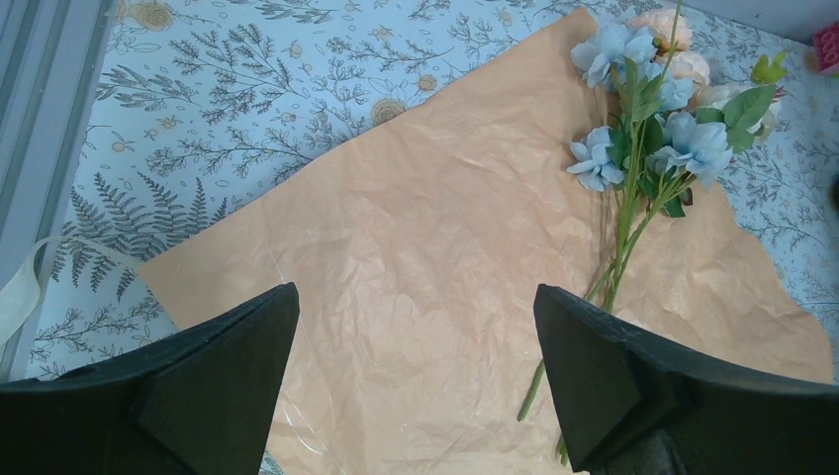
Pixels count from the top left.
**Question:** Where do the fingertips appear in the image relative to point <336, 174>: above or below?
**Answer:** Below.

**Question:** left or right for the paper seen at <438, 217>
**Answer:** right

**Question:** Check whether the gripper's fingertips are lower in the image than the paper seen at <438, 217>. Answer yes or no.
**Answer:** Yes.

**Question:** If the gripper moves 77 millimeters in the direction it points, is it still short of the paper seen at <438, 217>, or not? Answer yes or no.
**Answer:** Yes.

